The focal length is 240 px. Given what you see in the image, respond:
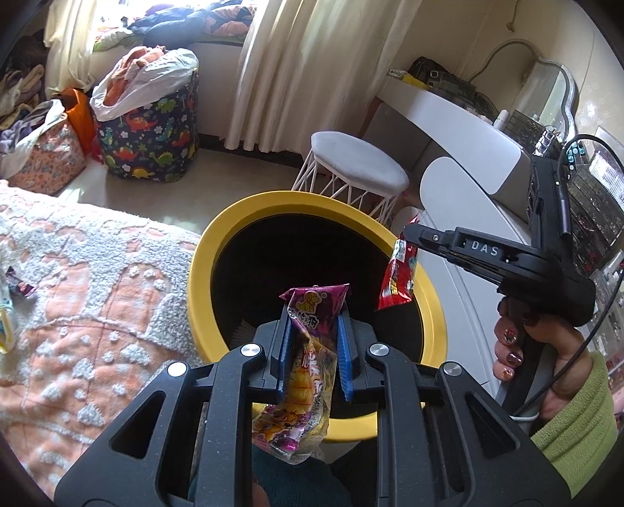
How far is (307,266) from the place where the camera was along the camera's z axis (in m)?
0.332

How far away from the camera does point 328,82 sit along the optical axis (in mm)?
943

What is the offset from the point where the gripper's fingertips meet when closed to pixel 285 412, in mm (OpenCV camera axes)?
(-10, 31, -50)

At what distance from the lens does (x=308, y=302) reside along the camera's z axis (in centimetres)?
10.6

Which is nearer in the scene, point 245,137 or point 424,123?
point 424,123

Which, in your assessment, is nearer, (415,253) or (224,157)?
(415,253)

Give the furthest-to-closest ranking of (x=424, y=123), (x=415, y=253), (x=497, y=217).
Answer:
(x=424, y=123), (x=497, y=217), (x=415, y=253)

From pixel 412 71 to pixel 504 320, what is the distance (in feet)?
4.223

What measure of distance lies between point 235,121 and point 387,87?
2.476 feet

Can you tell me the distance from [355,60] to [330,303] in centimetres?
112.5

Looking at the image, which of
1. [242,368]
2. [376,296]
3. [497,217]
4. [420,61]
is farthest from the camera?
[420,61]

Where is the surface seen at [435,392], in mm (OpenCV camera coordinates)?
(40, 47, 60)

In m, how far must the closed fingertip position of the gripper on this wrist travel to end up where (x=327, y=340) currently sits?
0.028

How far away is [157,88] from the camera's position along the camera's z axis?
0.602 metres

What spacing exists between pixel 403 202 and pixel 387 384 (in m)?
0.806

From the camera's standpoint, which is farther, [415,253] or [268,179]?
[268,179]

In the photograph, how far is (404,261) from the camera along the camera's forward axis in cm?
20.1

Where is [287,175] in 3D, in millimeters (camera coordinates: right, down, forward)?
(-136, -415, 1312)

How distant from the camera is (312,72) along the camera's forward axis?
0.903 meters

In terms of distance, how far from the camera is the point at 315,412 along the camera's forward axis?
0.267 feet

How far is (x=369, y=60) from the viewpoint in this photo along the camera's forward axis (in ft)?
2.734

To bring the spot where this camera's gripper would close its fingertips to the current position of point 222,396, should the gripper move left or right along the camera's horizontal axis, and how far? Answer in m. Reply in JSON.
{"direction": "left", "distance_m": 0.025}

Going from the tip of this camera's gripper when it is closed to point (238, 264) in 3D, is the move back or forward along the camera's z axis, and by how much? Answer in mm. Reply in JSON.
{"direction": "forward", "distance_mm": 109}

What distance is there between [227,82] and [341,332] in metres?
1.283

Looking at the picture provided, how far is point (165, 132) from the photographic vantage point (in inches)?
30.33

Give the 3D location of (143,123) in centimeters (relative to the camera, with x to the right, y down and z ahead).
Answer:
(-65.7, -49.0, 67.2)

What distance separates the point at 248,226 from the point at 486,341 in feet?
1.571
